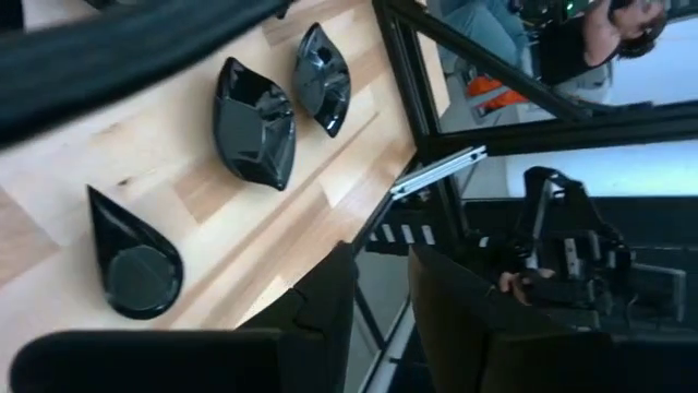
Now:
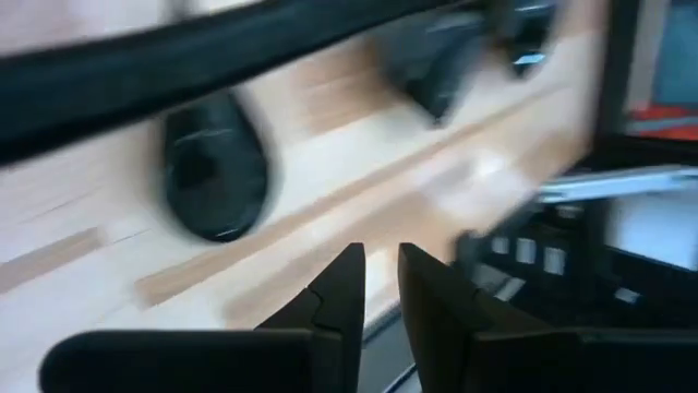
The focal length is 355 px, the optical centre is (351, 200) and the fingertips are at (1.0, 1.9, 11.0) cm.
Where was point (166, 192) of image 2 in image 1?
[109, 297]
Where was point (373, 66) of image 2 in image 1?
[219, 168]
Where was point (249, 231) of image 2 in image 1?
[174, 303]
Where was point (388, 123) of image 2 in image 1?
[248, 197]
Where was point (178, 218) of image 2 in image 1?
[123, 310]
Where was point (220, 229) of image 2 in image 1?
[154, 306]
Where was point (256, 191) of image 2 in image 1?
[172, 275]
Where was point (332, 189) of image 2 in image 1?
[225, 252]
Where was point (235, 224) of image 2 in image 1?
[163, 300]
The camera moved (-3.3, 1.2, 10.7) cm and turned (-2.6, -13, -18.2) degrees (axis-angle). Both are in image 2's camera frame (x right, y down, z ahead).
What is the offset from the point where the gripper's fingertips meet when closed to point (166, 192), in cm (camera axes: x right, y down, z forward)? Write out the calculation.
Same point in image 1: (109, 297)
Lens distortion: small, but there's too little parallax to triangulate reliably
Estimated depth ≈ 13.9 cm
Right of the camera = (x - centre x) · depth / focal length = (166 - 351) · 13.9 / 355 = -7.2 cm
Down from the camera = (y - centre y) · depth / focal length = (192 - 200) · 13.9 / 355 = -0.3 cm
Offset = (right, down, depth) - fingertips = (-7.2, -0.3, 13.9) - (1.0, 1.9, 11.0) = (-8.2, -2.2, 2.9) cm
Between the fingers? no
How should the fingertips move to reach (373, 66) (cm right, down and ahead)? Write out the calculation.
Same point in image 1: (219, 168)
Lens distortion: small
With the camera's turn undone = (219, 168) rotated by (2.6, 13, 18.2) degrees = (321, 128)
Shift in y = 128 - 66 = 62 px
Pixels from centre = 128 - 200 = -72 px
Depth = (focal length · move down - pixels from centre · move ahead) / shift = (355 · 1.2 - (-72) · 10.7) / 62 = (426 - (-770.4)) / 62 = 1196.4 / 62 = 19.3 cm
Right of the camera = (x - centre x) · depth / focal length = (373 - 351) · 19.3 / 355 = 1.2 cm
Down from the camera = (y - centre y) · depth / focal length = (66 - 200) · 19.3 / 355 = -7.3 cm
Offset = (right, down, depth) - fingertips = (1.2, -7.3, 19.3) - (1.0, 1.9, 11.0) = (0.2, -9.2, 8.3) cm
Between the fingers? no
